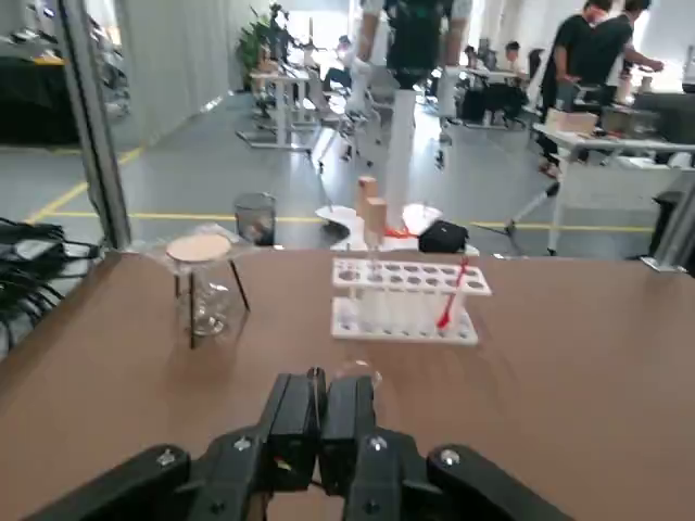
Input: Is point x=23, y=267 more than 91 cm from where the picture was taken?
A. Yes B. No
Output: B
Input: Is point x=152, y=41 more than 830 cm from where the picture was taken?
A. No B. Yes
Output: A
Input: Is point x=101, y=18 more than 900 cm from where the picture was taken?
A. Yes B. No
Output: B
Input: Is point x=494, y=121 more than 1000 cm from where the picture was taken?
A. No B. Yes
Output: A
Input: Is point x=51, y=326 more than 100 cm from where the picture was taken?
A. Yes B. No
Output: B
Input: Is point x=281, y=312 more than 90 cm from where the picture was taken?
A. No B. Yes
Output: A
